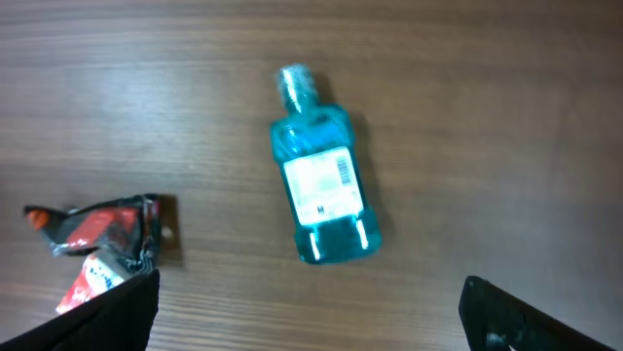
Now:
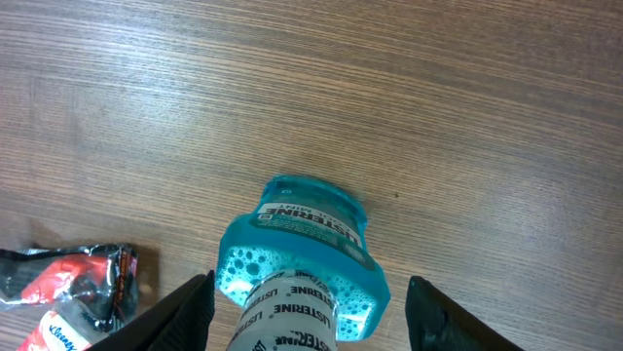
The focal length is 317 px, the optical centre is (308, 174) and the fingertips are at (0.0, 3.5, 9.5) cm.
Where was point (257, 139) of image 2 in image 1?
[246, 90]
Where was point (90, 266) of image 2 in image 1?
[120, 215]
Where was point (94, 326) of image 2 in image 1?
[127, 267]
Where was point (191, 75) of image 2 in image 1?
[189, 46]
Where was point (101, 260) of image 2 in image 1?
[130, 210]
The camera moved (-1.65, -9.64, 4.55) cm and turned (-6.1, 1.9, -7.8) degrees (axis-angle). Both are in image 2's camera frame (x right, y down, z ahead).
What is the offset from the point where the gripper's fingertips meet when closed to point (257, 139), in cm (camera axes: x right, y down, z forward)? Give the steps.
In image 1: (246, 90)
Lens distortion: small
Corrected for the turn = (246, 90) rotated by (6.1, -1.9, 7.8) degrees = (247, 43)
Disparity in y = 43 - 139 = -96 px
Pixels from centre = 43 - 174 = -131 px
Depth = (focal length * move down - pixels from centre * move ahead) / disparity = (317 * (-9.64) - (-131) * 4.55) / (-96) = (-3055.88 - (-596.05)) / (-96) = -2459.83 / (-96) = 25.6 cm
Right of the camera = (x - centre x) * depth / focal length = (257 - 308) * 25.6 / 317 = -4.1 cm
Down from the camera = (y - centre y) * depth / focal length = (139 - 174) * 25.6 / 317 = -2.8 cm
From the fingertips = (right, down, depth) - fingertips = (-4.1, -2.8, 25.6) - (0.0, 3.5, 9.5) = (-4.1, -6.3, 16.1) cm
Between the fingers? no
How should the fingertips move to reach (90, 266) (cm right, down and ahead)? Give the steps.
In image 1: (120, 215)
Lens distortion: small
Corrected for the turn = (120, 215) rotated by (6.1, -1.9, 7.8) degrees = (105, 155)
Disparity in y = 155 - 266 = -111 px
Pixels from centre = 155 - 174 = -19 px
Depth = (focal length * move down - pixels from centre * move ahead) / disparity = (317 * (-9.64) - (-19) * 4.55) / (-111) = (-3055.88 - (-86.45)) / (-111) = -2969.43 / (-111) = 26.8 cm
Right of the camera ≈ -18.7 cm
Down from the camera ≈ 7.9 cm
From the fingertips = (right, down, depth) - fingertips = (-18.7, 7.9, 26.8) - (0.0, 3.5, 9.5) = (-18.7, 4.4, 17.3) cm
Between the fingers? no
